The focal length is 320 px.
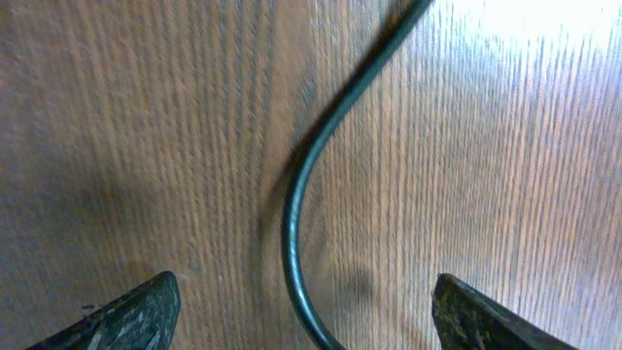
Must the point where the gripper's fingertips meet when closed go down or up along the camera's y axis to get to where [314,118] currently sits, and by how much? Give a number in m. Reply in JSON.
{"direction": "up", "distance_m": 0.054}

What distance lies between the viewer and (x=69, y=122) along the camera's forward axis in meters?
0.10

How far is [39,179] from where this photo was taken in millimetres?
109

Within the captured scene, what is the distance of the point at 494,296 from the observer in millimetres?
129

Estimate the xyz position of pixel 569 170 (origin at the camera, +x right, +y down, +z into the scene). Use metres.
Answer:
(0.098, -0.001, 0.117)

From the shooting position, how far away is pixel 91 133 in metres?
0.11

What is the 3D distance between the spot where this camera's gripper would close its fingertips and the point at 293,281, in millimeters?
16

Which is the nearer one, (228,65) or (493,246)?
(228,65)

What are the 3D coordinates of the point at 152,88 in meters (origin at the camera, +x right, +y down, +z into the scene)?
(-0.051, -0.028, 0.103)

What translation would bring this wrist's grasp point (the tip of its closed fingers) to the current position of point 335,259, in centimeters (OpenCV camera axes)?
(1.1, -0.2, 2.7)

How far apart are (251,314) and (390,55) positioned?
0.11 metres

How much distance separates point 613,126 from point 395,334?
0.11 m

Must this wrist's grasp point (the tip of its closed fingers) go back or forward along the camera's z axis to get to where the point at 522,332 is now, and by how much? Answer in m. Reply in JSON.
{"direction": "back", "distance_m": 0.034}

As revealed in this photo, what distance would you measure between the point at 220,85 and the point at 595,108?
0.435ft

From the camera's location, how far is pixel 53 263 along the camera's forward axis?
117mm

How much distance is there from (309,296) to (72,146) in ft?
0.33

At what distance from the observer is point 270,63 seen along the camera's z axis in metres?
0.10

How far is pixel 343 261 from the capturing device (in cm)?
12.2

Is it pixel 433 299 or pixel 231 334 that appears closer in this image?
pixel 433 299

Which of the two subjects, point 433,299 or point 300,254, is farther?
point 300,254

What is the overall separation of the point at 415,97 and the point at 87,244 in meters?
0.13

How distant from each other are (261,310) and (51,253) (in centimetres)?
8.1

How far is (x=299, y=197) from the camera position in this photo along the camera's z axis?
0.11 m

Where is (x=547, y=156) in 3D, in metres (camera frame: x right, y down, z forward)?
(0.089, -0.007, 0.116)

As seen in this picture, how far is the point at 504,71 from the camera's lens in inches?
4.21
